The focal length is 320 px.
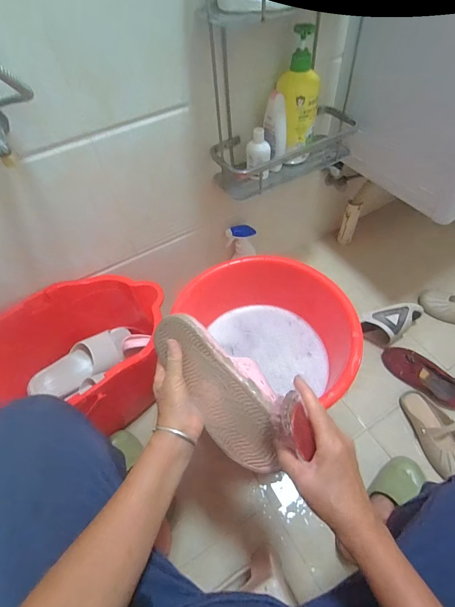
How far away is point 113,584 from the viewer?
0.952 ft

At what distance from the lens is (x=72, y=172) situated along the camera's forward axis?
0.61 metres

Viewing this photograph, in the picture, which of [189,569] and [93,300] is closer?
[189,569]

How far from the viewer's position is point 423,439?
760 mm

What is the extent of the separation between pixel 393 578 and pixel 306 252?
1018 mm

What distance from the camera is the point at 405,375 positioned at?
0.89 meters

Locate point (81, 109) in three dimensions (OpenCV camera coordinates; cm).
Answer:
(-25.3, -33.7, 55.8)

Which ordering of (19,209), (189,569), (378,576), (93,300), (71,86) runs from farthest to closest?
1. (93,300)
2. (189,569)
3. (19,209)
4. (71,86)
5. (378,576)

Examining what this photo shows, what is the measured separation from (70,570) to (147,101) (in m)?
0.70

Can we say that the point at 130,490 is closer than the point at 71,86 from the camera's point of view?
Yes

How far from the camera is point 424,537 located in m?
0.39

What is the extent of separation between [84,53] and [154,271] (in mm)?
471

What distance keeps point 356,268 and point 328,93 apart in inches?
23.32

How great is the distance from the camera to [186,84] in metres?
0.61

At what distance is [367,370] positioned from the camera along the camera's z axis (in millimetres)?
876

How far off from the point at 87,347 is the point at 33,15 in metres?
0.65

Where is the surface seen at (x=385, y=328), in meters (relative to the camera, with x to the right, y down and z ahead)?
(0.433, 0.069, 0.881)

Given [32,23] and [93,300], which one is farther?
[93,300]

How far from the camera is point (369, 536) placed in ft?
0.96

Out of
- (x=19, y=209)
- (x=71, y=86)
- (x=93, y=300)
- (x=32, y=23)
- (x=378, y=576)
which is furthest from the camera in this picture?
(x=93, y=300)

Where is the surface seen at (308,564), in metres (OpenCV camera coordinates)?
(0.168, 0.542, 0.668)

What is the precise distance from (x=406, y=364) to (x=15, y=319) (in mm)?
988

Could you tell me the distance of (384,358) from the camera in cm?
92.2
